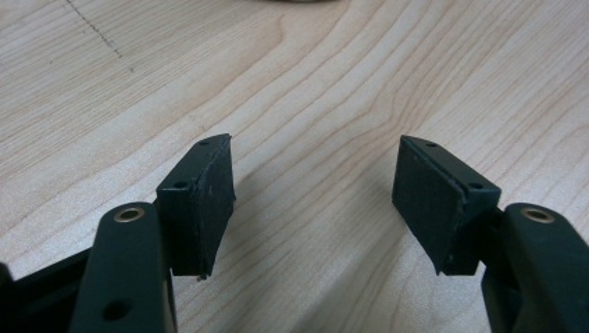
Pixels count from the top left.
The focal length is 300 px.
**Question:** What distance separates the spot at pixel 124,21 from the camera? Reply in plain English.
**Answer:** I'd say 14.5 cm.

**Question:** dist the spot at pixel 495,179 to the spot at pixel 124,21? Reply in plain English.
**Answer:** ~17.8 cm

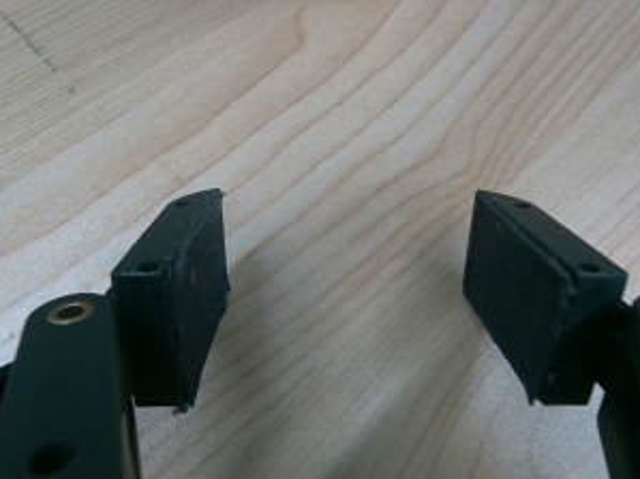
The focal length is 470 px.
**Question:** What distance separates the spot at pixel 48,178 from the camera? Reply in plain English.
**Answer:** I'd say 11.9 cm.

**Question:** dist the spot at pixel 176,343 to the spot at pixel 180,291? Reply in plain English.
**Answer:** ~0.8 cm

